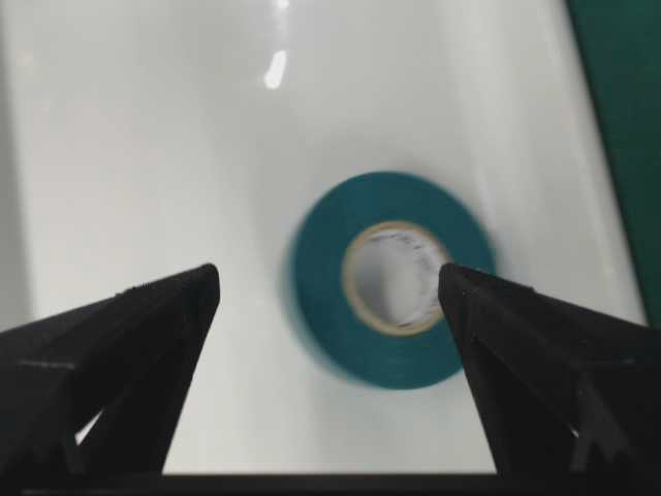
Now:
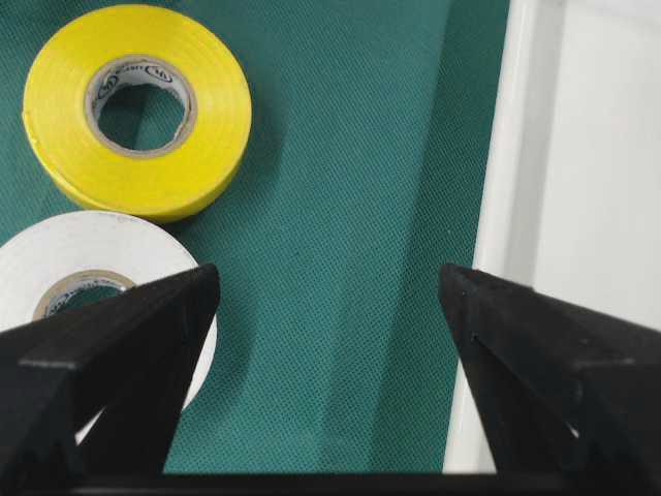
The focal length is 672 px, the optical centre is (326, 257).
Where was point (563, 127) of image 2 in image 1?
[41, 139]
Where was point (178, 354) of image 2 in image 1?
on the gripper
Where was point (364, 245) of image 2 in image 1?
out of view
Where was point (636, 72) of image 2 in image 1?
[132, 35]
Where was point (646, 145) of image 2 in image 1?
[163, 123]
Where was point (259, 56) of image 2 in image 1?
out of view
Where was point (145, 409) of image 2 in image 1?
on the gripper
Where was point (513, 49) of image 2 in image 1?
out of view
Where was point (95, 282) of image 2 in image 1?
out of view
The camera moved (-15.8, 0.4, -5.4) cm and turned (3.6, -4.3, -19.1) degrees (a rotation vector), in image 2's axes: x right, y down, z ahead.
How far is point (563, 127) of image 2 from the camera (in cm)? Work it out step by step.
Match in image 1: (41, 139)
Lens distortion: small
Corrected for the turn = (41, 139) rotated by (-3.6, 4.3, 19.1) degrees = (146, 109)
Parallax in x = 146 - 563 = -417 px
Pixels from centre = 146 - 326 = -180 px
Depth = (focal length * move right - pixels from centre * move ahead) / parallax = (672 * (-15.8) - (-180) * (-5.4)) / (-417) = (-10617.6 - 972) / (-417) = -11589.6 / (-417) = 27.8 cm
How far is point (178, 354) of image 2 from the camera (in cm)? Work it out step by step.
Match in image 1: it moves with the camera, so can't triangulate
Estimated depth ≈ 13.3 cm
